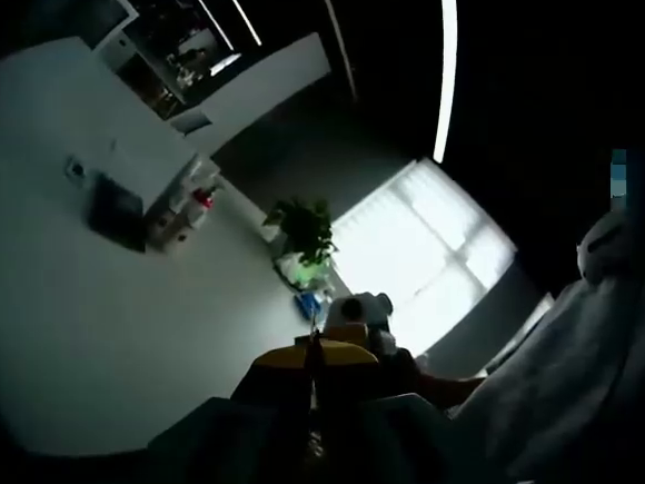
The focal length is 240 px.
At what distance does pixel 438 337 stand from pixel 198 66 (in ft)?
21.53

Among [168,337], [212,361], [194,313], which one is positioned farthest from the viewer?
[194,313]

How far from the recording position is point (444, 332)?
208.1 centimetres

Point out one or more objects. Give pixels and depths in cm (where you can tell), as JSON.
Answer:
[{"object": "potted plant", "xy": [305, 228], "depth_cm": 116.8}, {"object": "thin gold-brown foil packet", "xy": [313, 345], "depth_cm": 10.8}, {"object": "white table", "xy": [56, 300]}]

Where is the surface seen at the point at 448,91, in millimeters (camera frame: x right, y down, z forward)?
(1064, -1227, 1457)

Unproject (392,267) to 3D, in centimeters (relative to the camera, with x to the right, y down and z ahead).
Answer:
(74.9, 27.8, 246.2)

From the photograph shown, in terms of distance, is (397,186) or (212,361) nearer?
(212,361)

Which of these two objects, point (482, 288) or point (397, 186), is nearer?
point (482, 288)

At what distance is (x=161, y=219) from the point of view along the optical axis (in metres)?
0.33

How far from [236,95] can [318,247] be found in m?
2.38

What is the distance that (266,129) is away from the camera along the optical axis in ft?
11.05

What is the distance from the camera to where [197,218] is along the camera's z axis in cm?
37.5

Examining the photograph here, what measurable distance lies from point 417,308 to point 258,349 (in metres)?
2.17

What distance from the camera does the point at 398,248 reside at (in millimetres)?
2514

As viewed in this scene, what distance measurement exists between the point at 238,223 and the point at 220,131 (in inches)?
91.73

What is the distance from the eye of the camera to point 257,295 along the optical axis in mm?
649

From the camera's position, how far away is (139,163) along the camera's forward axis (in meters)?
0.44

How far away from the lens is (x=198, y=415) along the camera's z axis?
0.159 feet
